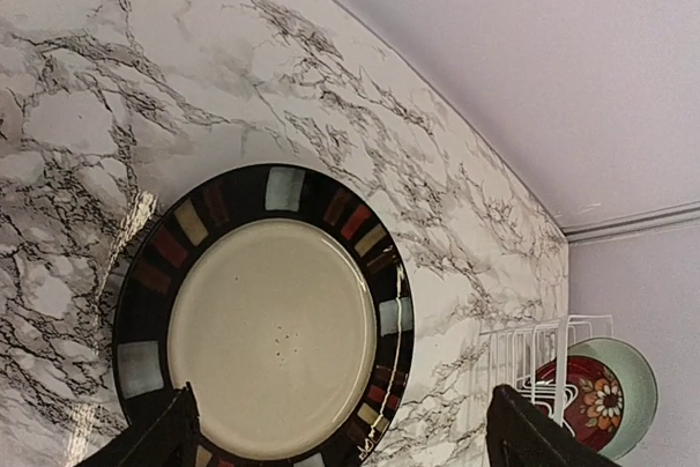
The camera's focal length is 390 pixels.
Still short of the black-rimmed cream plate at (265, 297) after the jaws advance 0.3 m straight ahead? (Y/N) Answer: N.
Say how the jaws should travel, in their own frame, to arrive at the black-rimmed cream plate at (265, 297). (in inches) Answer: 1.9 left, 2.5 down and 5.2 forward
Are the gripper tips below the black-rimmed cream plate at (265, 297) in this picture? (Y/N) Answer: Y.
